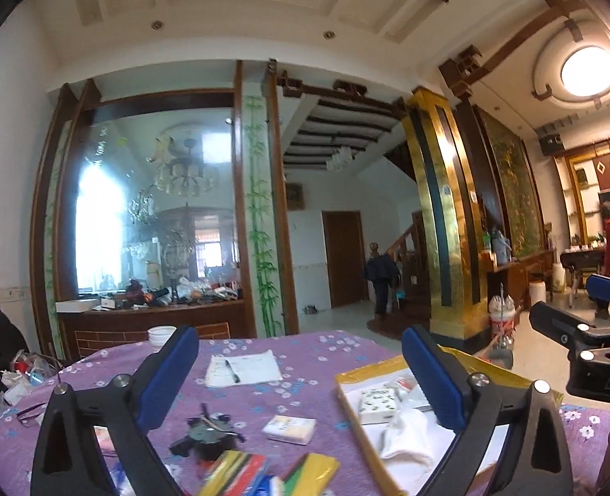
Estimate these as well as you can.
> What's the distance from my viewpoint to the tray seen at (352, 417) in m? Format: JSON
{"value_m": 0.28}
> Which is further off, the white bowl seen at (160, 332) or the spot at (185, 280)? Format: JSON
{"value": "spot at (185, 280)"}
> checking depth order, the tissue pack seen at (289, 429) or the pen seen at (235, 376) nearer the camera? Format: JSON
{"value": "tissue pack"}
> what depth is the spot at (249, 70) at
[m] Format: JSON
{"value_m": 1.58}
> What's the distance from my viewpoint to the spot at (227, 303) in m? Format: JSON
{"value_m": 1.28}
